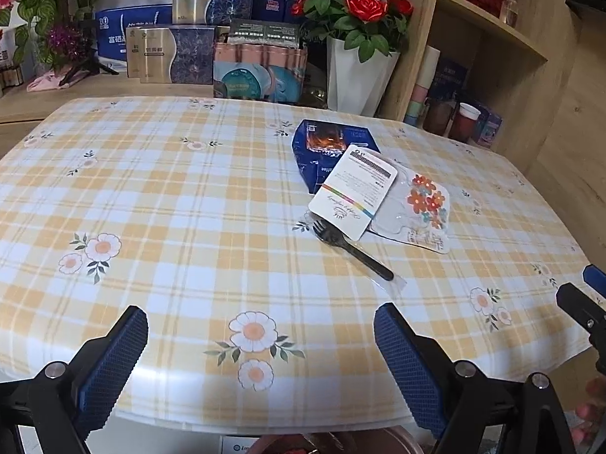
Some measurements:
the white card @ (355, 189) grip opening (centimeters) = 7.0
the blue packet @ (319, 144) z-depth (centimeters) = 45.3
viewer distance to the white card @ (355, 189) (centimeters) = 33.8
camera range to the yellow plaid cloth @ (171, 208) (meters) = 0.335
